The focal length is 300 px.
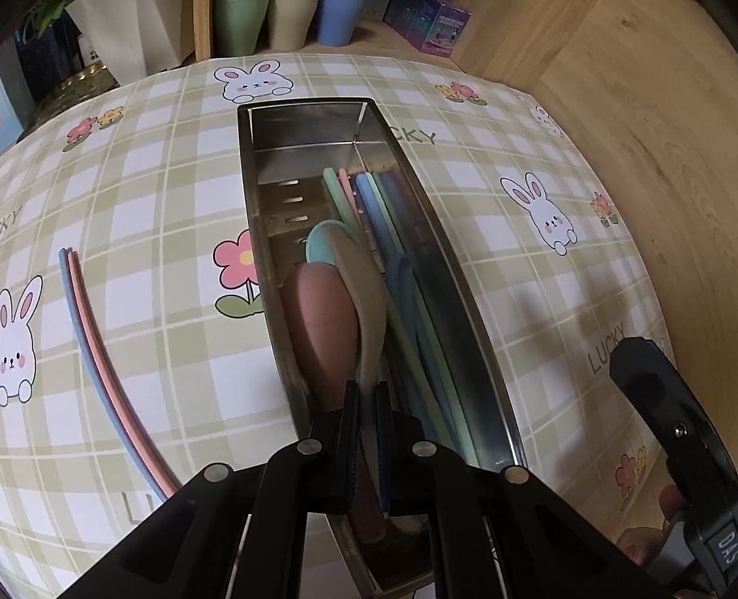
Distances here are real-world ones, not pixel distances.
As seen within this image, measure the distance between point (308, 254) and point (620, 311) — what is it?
31.7 centimetres

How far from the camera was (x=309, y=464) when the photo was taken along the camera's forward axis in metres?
0.068

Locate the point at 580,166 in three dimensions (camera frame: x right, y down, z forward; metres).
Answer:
(0.318, -0.204, 0.341)

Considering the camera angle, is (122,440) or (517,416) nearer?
(122,440)

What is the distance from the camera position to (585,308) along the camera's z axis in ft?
0.733

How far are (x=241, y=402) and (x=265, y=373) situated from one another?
2.0 centimetres

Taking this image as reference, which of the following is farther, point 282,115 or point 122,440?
point 282,115

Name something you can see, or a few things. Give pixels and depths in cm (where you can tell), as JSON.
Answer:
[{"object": "steel utensil tray", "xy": [471, 299], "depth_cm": 14.1}, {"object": "wooden wall", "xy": [662, 181]}, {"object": "pink spoon", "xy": [321, 323], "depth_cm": 12.9}, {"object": "beige spoon", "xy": [364, 290], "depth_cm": 14.4}, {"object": "teal spoon", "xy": [321, 243], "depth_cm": 15.7}]

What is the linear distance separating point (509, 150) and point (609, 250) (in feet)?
0.559

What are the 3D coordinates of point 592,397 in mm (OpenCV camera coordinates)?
(187, 79, 191)

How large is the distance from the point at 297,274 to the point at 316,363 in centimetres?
4.5

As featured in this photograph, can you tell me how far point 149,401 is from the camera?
0.120 meters

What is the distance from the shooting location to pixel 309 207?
0.607 ft

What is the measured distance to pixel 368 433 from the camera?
118 mm

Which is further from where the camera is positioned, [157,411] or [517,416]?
[517,416]

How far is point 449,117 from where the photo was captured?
0.899ft

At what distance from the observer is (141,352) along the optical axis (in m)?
0.127

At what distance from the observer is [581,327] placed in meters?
0.213
